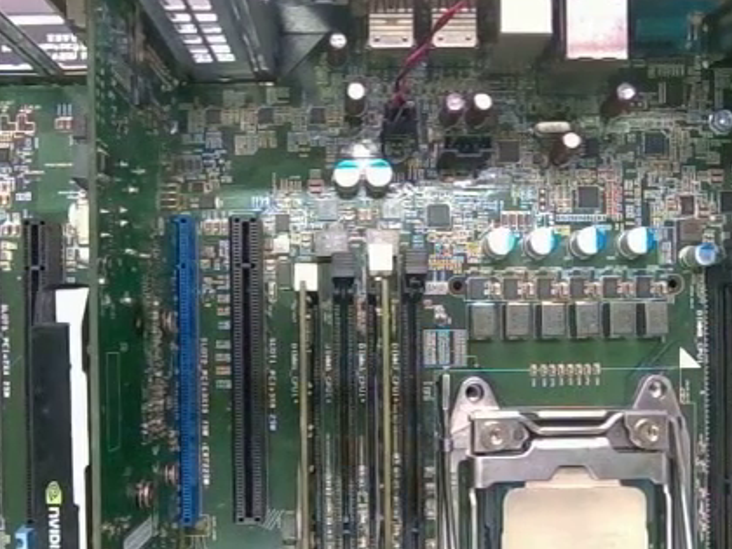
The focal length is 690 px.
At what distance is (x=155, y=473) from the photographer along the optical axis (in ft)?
0.557

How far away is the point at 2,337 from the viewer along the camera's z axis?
20.6cm

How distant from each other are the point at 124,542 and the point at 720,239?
0.189 metres

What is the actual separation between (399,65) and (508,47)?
0.032 meters

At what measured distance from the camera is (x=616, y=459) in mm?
200

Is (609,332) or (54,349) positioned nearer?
(54,349)

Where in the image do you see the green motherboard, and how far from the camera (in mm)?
(595, 204), 213 mm

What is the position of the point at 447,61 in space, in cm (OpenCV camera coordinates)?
(2.4, -6.3, 21.1)

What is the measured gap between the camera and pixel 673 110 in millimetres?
217

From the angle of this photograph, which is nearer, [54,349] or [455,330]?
[54,349]

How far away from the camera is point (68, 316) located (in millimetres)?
142

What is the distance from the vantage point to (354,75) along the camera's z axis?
0.215m

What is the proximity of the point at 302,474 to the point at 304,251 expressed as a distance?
0.067 metres

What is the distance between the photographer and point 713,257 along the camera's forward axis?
0.204 metres

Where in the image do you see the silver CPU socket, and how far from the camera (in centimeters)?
(569, 535), 19.7 centimeters

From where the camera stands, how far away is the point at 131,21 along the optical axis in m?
0.164

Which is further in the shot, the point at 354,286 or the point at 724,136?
the point at 724,136

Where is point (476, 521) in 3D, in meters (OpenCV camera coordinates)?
(0.033, 0.074, 0.200)

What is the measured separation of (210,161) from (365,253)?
55mm
